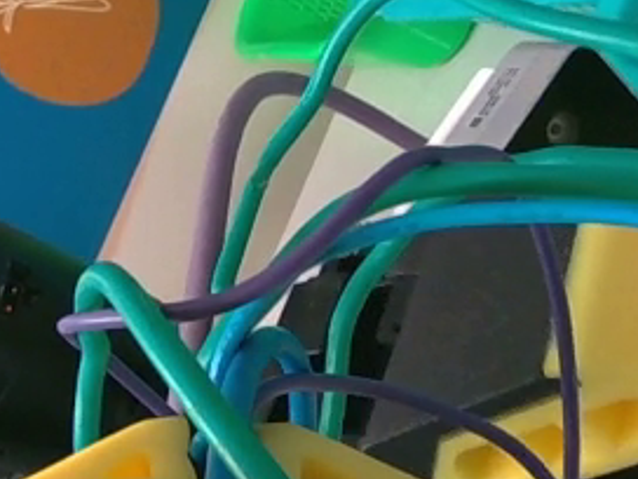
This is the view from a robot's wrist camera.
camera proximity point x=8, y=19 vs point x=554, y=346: point x=554, y=346
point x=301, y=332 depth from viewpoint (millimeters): 189
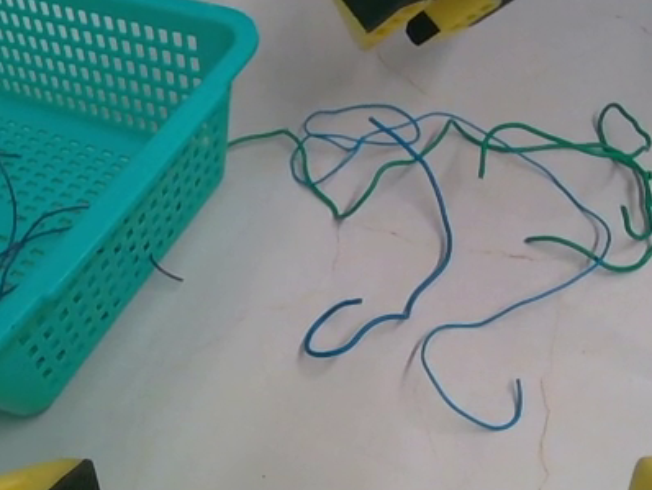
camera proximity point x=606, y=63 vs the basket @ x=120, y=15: basket @ x=120, y=15
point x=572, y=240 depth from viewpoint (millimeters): 375
